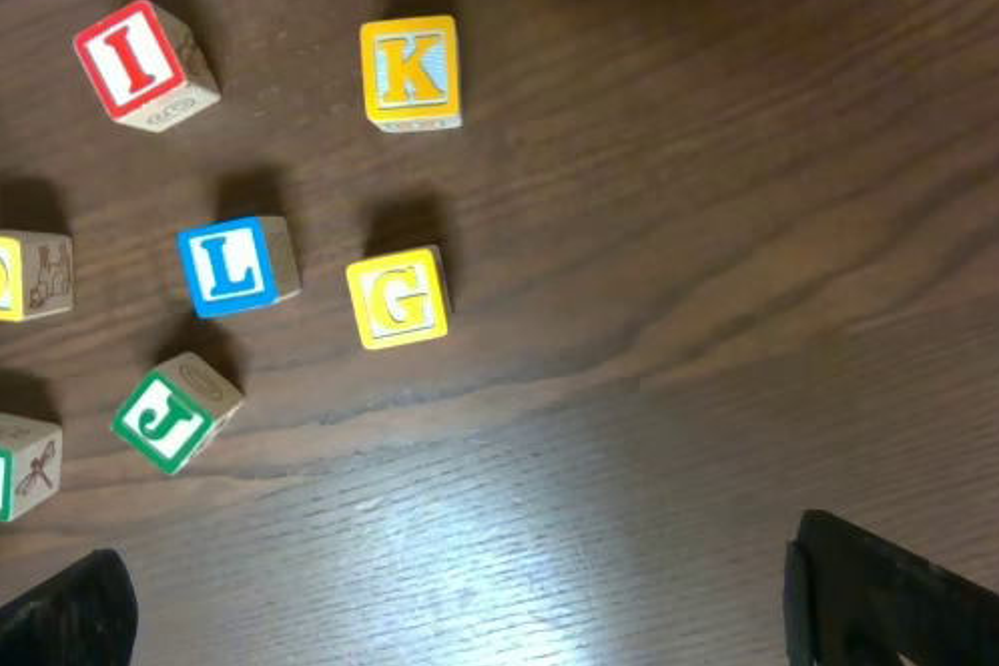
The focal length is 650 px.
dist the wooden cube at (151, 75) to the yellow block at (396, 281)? 10.4cm
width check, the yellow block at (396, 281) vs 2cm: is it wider Yes
